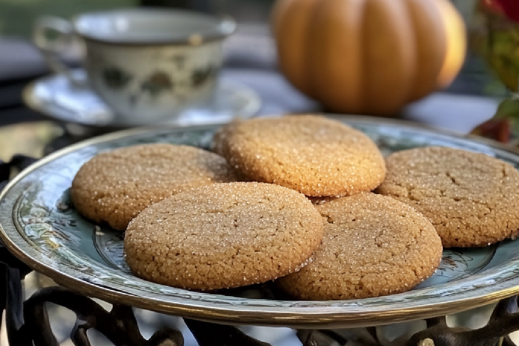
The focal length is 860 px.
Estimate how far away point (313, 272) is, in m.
0.324
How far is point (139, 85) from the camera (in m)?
0.489
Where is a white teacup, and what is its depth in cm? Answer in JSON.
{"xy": [142, 59], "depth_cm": 48.0}
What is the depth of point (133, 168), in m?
0.377
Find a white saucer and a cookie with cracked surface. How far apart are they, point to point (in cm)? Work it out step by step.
White saucer: pixel (100, 115), depth ≈ 50.9 cm
Cookie with cracked surface: pixel (223, 235), depth ≈ 32.6 cm
Difference across the image ≈ 10.0 cm
Depth difference = 50.9 - 32.6 = 18.3 cm
Straight-line distance = sqrt(difference across the image^2 + depth difference^2) = sqrt(10.0^2 + 18.3^2) = 20.9 cm
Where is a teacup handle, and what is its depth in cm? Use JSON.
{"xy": [55, 43], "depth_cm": 53.0}
